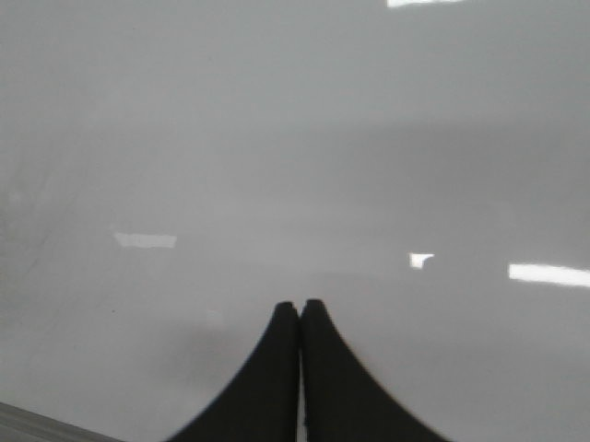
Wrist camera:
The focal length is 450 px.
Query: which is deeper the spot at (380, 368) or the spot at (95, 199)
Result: The spot at (95, 199)
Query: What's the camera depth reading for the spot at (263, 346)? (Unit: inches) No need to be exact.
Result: About 4 in
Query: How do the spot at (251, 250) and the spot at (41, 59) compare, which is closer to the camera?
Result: The spot at (251, 250)
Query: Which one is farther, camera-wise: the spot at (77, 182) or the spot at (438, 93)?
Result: The spot at (77, 182)
